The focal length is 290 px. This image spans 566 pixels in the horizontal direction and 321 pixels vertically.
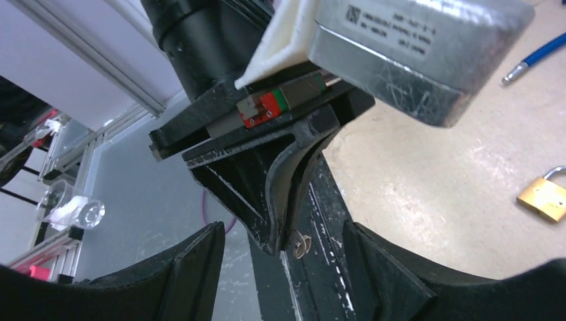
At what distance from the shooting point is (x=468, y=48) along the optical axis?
0.168 ft

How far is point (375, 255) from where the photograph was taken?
0.286ft

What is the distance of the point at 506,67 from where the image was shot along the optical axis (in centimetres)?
36.8

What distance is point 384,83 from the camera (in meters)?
0.062

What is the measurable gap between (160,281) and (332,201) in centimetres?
34.2

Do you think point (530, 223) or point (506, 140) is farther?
point (506, 140)

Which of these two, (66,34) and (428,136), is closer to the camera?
(428,136)

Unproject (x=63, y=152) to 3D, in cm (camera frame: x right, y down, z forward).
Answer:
(-79.3, -4.3, 100.8)

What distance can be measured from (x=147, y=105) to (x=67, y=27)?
0.692 feet

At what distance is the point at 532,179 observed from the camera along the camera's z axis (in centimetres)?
29.6

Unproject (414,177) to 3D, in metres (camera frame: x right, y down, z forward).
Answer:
(0.155, 0.016, 0.355)

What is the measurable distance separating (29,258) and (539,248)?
880mm

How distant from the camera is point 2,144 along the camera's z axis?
4.139 feet

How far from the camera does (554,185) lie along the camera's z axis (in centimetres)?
27.8

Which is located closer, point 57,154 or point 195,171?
point 195,171

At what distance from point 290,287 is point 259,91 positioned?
310mm

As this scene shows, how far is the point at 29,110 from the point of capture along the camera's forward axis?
1.338 metres
